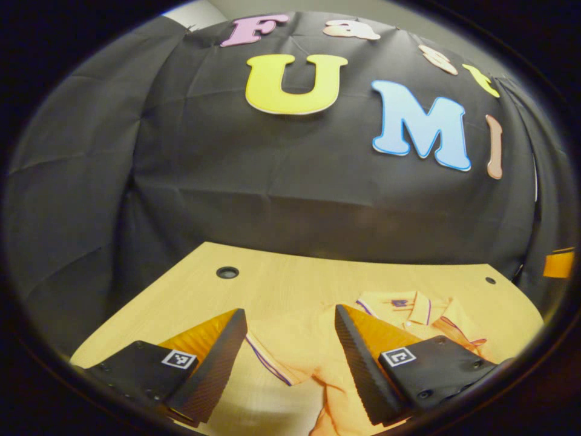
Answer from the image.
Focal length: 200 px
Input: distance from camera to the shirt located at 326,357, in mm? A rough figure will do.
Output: around 218 mm
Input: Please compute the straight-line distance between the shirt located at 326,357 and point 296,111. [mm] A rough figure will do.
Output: around 706 mm
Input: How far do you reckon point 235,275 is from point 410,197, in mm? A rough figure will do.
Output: around 556 mm
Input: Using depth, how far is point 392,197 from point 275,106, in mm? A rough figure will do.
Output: around 492 mm
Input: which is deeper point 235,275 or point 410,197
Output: point 410,197
